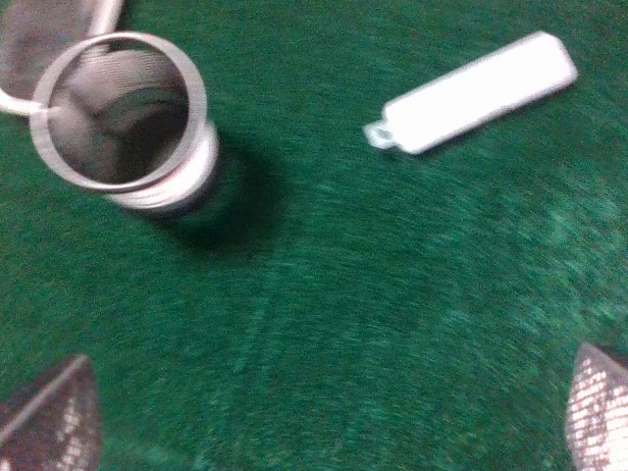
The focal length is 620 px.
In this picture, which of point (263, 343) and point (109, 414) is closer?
point (109, 414)

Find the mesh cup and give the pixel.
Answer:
(124, 123)

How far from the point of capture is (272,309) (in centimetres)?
41.7

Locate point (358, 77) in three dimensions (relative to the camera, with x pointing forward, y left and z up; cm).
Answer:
(44.4, -3.2, 11.2)

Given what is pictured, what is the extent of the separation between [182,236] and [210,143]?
72 mm

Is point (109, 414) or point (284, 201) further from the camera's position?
point (284, 201)

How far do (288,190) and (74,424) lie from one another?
0.342 meters

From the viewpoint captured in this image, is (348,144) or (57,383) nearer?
(57,383)

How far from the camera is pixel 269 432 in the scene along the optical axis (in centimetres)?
40.5

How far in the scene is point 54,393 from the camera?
10.0 centimetres

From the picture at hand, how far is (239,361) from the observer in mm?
411

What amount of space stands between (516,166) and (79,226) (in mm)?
303

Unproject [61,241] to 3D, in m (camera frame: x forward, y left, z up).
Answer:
(0.419, 0.169, -0.004)

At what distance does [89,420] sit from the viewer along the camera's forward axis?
98 mm

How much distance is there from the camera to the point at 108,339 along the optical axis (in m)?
0.411

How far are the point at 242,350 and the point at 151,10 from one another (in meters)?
0.248

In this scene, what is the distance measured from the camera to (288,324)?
16.38 inches

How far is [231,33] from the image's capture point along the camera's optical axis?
1.462 ft
